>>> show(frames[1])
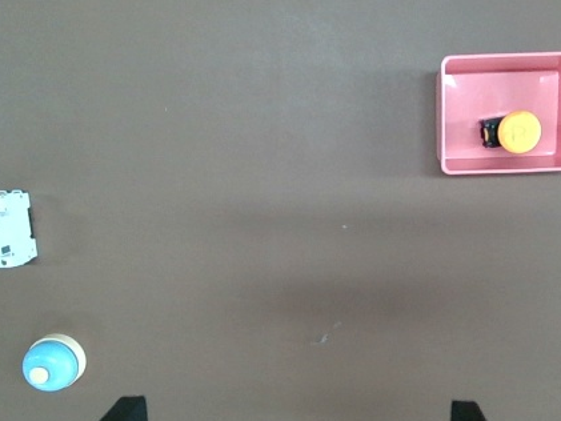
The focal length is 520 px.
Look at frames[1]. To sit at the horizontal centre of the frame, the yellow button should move left.
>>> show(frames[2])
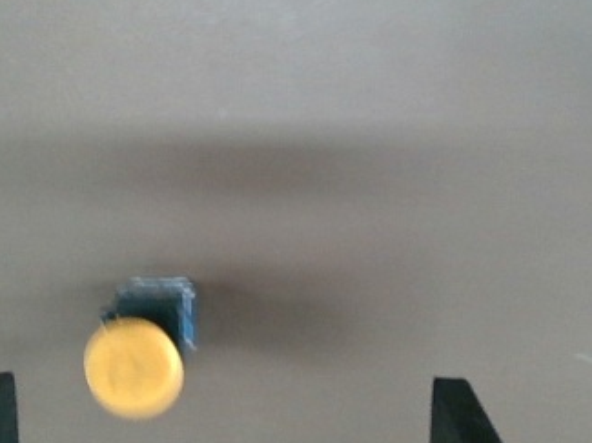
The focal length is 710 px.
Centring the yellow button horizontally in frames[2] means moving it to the right.
